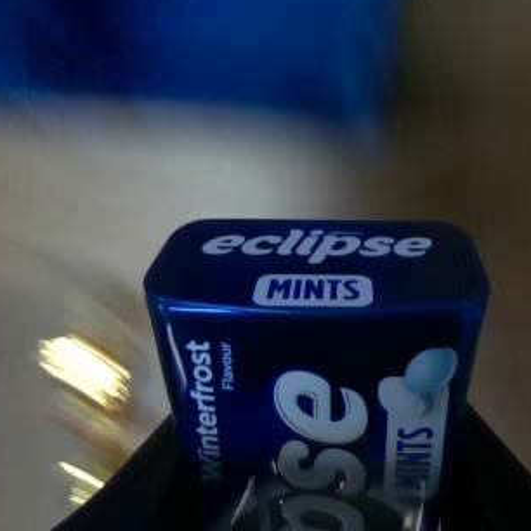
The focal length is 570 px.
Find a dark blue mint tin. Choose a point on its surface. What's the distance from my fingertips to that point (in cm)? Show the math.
Where the fingertips would meet: at (344, 393), depth: about 9.8 cm
Dark blue mint tin: at (316, 313), depth: about 5.5 cm
Forward = object depth - fingertip depth = 5.5 - 9.8 = -4.3 cm
Right of the fingertips: about -0.3 cm
Down from the fingertips: about -2.0 cm
Distance = sqrt(forward^2 + right^2 + down^2) = sqrt((-4.3)^2 + (-0.3)^2 + (-2.0)^2) = 4.8 cm
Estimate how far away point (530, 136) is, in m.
0.142
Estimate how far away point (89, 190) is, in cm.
15.4
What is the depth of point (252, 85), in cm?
13.2
